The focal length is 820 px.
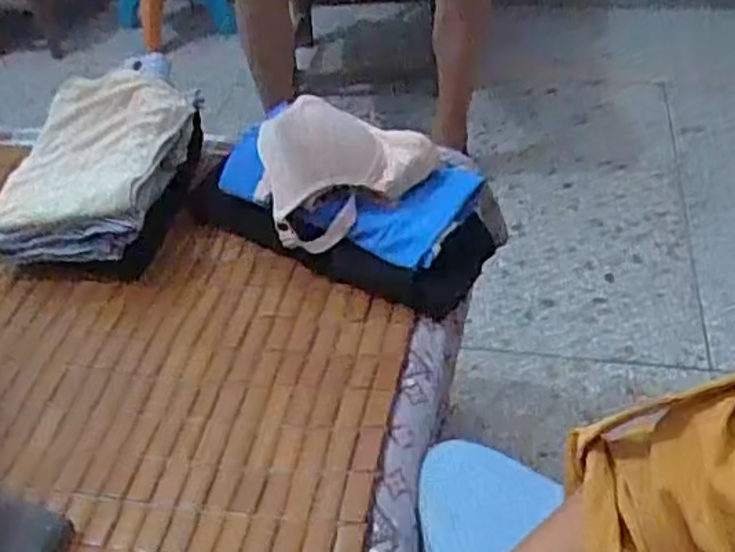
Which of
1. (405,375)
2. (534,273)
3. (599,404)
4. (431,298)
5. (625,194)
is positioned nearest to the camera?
(405,375)

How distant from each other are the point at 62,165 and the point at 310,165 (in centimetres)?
25.1

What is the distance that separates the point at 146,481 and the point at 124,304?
23.7cm

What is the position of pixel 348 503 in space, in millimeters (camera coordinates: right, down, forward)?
(-13, 164, 586)

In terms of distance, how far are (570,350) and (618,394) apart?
0.109 meters

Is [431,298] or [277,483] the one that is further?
[431,298]

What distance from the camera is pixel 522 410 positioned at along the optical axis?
121.2 centimetres

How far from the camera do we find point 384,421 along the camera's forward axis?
633 millimetres

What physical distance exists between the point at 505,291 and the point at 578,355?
0.181m

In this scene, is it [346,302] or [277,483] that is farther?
[346,302]

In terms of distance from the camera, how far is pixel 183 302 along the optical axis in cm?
80.9

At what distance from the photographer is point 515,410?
1210 millimetres

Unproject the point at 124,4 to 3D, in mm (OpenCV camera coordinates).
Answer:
(-608, -678, 2053)

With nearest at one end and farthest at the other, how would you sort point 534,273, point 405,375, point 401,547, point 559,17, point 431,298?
point 401,547, point 405,375, point 431,298, point 534,273, point 559,17

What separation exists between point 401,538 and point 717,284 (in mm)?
1034

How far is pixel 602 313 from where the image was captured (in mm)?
1368

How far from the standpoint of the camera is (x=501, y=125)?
5.613ft

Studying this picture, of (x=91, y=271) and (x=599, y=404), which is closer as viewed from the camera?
(x=91, y=271)

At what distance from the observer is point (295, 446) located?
2.105 feet

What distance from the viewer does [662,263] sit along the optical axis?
1456 millimetres

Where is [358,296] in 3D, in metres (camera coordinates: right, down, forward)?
(-0.008, 0.019, 0.766)

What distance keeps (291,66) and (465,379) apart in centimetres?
94.7

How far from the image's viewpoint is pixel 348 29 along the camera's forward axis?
1849mm
